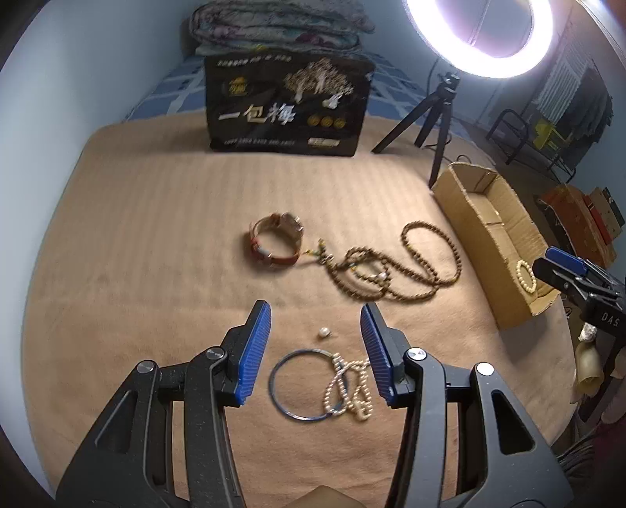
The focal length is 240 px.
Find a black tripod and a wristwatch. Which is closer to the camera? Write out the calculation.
Black tripod: at (440, 101), depth ≈ 29.5 cm
Wristwatch: at (285, 223), depth ≈ 26.5 cm
Depths: 26.5 < 29.5
Closer to the camera: wristwatch
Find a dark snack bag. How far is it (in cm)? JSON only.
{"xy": [274, 99], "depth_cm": 29.4}
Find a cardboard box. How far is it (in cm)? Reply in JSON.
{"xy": [503, 235], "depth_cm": 34.6}
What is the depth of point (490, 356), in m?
0.226
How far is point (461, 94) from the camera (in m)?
1.399
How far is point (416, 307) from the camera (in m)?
0.250
